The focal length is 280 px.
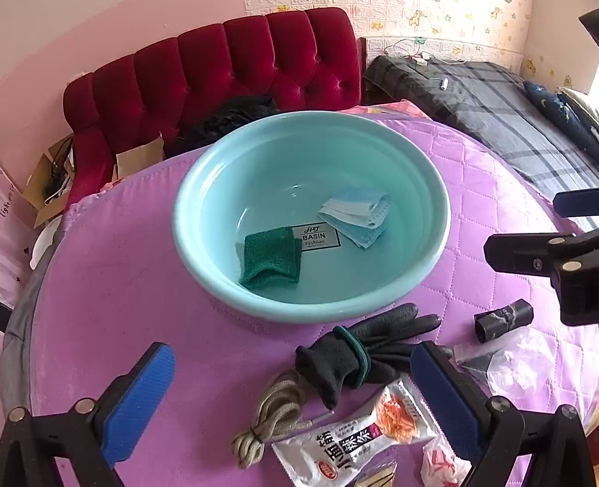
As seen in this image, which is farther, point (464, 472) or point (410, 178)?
point (410, 178)

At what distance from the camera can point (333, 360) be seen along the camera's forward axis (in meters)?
0.22

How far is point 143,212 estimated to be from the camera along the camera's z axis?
389mm

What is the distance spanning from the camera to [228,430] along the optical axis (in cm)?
22.4

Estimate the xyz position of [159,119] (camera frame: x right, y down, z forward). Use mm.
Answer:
(-539, -495, 940)

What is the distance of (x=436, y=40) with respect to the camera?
1.16 metres

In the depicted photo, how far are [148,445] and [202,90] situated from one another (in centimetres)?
110.9

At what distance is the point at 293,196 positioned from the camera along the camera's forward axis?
0.38 m

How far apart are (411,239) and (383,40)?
136.6 centimetres

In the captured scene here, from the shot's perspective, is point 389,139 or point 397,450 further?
point 389,139

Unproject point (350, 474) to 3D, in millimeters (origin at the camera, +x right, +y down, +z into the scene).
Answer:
(46, 194, 178)

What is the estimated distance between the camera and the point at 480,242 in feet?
1.05

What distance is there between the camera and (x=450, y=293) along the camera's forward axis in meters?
0.29

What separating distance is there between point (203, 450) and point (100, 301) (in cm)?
23.2

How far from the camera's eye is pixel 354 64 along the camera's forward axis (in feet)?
3.46

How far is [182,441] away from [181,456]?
1.7cm

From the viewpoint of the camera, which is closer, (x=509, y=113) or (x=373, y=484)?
(x=373, y=484)

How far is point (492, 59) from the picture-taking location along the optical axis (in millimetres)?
1286

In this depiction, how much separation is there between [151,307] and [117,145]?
0.96 meters

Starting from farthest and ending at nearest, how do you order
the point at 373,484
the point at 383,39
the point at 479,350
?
the point at 383,39 → the point at 479,350 → the point at 373,484

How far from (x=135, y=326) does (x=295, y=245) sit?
8.58 inches

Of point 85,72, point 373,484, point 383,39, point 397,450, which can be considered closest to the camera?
point 373,484

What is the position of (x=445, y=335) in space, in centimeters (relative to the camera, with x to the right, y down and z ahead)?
(15.7, 9.5, 26.2)
